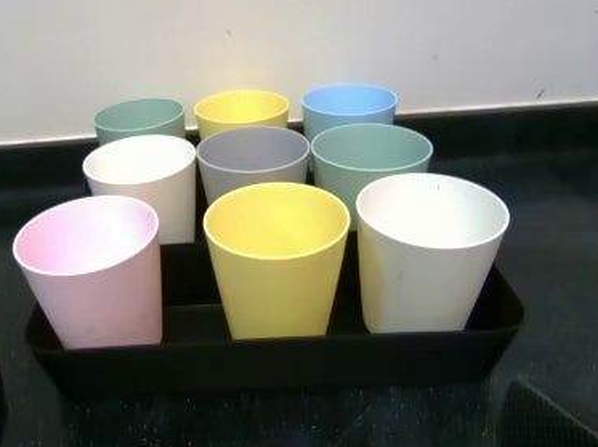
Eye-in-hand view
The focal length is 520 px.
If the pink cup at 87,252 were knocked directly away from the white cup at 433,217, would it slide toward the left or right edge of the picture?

left

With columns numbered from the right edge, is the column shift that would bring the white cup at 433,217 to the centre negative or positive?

positive

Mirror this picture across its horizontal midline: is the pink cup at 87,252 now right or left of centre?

left

